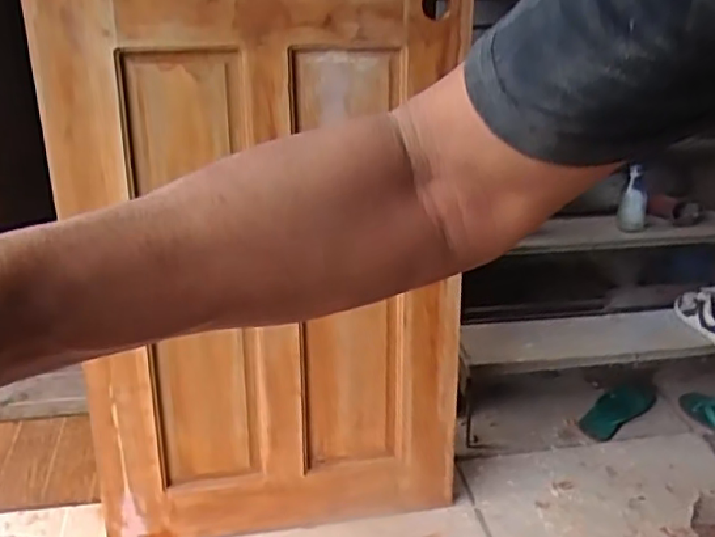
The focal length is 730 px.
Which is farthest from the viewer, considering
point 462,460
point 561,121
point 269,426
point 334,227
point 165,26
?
point 462,460

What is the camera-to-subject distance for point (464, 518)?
1483mm

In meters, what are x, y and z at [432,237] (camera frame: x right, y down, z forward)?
(0.038, -0.015, 0.365)

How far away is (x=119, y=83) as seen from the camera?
113.4 centimetres

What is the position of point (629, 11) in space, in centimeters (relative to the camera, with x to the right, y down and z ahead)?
(10.1, -9.6, 27.1)

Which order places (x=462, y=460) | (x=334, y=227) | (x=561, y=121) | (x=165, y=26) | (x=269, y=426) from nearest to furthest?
(x=561, y=121) → (x=334, y=227) → (x=165, y=26) → (x=269, y=426) → (x=462, y=460)

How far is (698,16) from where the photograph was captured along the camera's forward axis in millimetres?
259

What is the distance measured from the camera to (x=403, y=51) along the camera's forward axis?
1.20m

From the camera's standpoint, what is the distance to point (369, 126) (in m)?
0.35

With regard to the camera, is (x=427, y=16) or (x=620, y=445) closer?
(x=427, y=16)

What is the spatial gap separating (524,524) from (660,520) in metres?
0.28

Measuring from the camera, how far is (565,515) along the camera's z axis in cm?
148.8

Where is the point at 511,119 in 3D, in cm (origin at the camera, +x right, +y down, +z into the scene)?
(6.6, -6.3, 31.0)

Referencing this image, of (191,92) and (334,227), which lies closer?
(334,227)

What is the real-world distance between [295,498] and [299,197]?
4.044 feet

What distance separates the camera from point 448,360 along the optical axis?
4.719ft

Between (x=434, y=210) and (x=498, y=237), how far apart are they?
3.7 cm

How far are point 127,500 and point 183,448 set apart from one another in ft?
0.53

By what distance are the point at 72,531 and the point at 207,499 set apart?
29.5cm

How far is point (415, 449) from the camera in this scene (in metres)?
1.47

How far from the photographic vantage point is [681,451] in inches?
65.45

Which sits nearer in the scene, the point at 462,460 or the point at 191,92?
the point at 191,92

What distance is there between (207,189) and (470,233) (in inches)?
5.22
